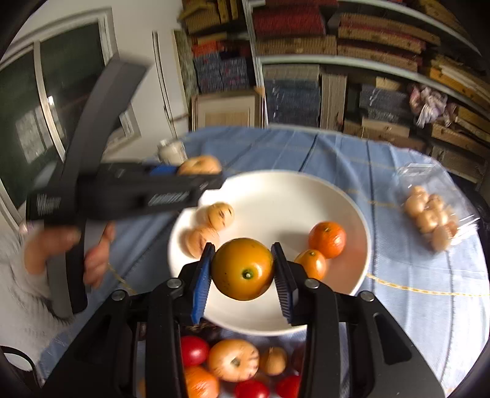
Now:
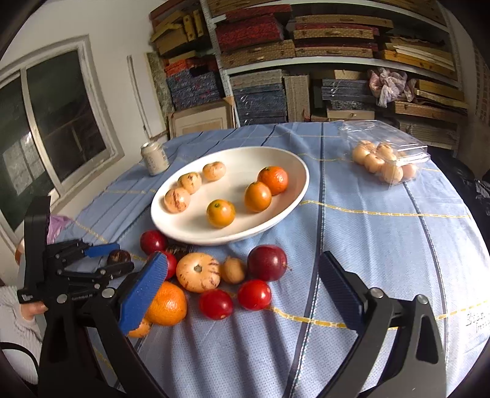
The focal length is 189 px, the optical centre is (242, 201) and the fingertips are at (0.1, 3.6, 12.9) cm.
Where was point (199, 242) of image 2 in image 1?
[237, 330]
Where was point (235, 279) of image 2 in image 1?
[274, 372]
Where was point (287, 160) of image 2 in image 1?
[345, 214]
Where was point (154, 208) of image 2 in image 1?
[173, 249]
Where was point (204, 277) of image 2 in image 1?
[242, 372]
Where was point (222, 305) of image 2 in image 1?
[258, 396]
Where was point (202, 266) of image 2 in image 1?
[241, 360]
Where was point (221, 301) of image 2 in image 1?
[257, 393]
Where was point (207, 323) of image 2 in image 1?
out of view
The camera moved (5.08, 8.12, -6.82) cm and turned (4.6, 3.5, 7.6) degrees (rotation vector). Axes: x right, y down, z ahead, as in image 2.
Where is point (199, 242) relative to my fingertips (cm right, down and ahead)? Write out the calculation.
In image 1: (237, 330)
Lens distortion: too large to triangulate
Estimated depth ≈ 19.8 cm
Right of the camera ≈ -4.7 cm
Down from the camera ≈ 4.4 cm
Offset = (right, down, depth) − fingertips = (-4.7, 4.4, 19.8) − (0.1, 3.6, 12.9) = (-4.8, 0.8, 6.9) cm
Between the fingers? no
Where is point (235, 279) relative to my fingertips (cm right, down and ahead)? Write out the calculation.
In image 1: (274, 372)
Lens distortion: too large to triangulate
Estimated depth ≈ 17.2 cm
Right of the camera ≈ -0.7 cm
Down from the camera ≈ 7.5 cm
Offset = (right, down, depth) − fingertips = (-0.7, 7.5, 17.2) − (0.1, 3.6, 12.9) = (-0.8, 3.9, 4.3) cm
Between the fingers? no
